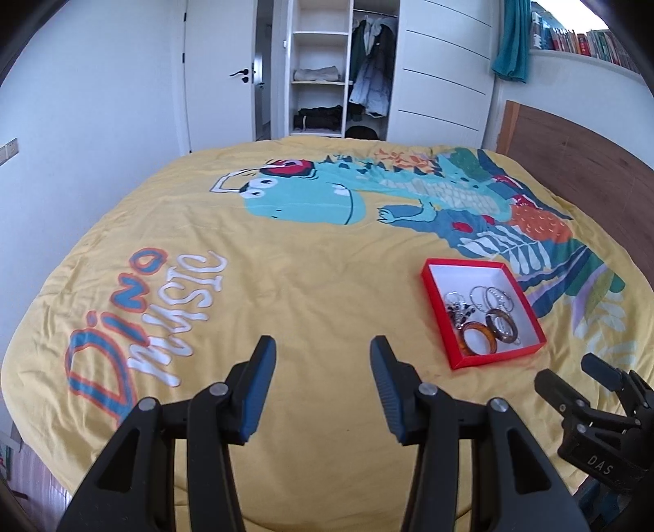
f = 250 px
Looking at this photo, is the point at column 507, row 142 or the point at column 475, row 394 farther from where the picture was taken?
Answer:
The point at column 507, row 142.
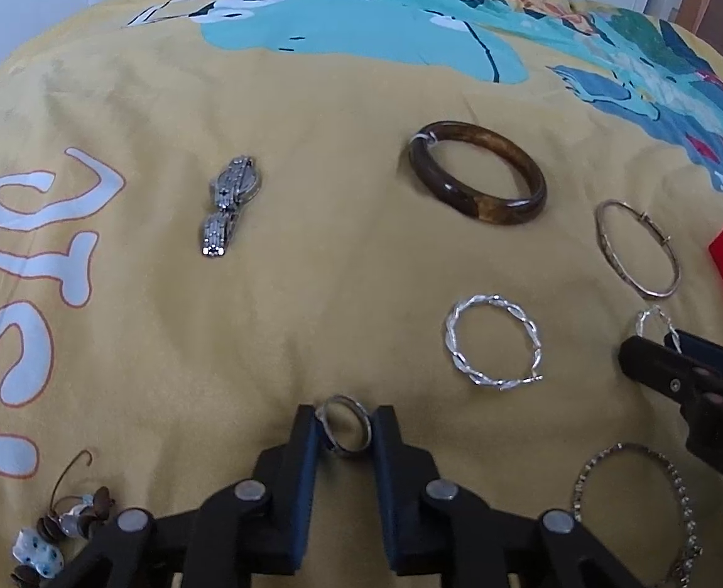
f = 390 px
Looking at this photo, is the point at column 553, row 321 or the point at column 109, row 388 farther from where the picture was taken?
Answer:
The point at column 553, row 321.
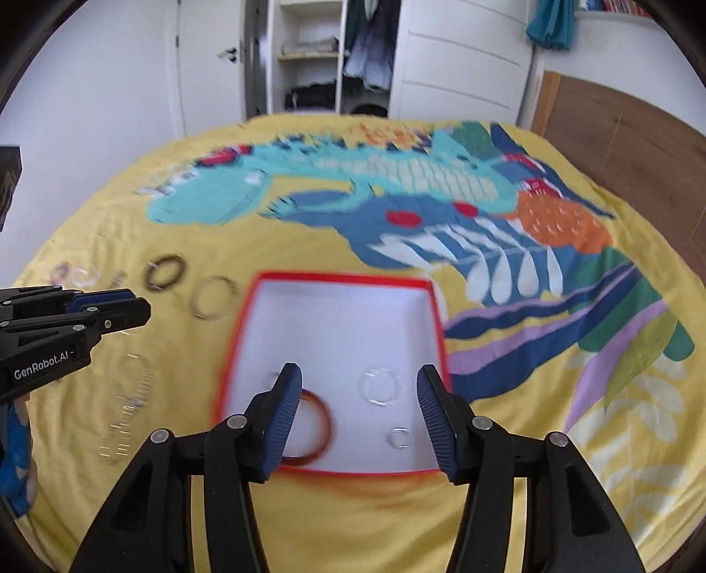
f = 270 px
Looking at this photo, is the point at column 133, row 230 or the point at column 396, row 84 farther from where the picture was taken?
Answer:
The point at column 396, row 84.
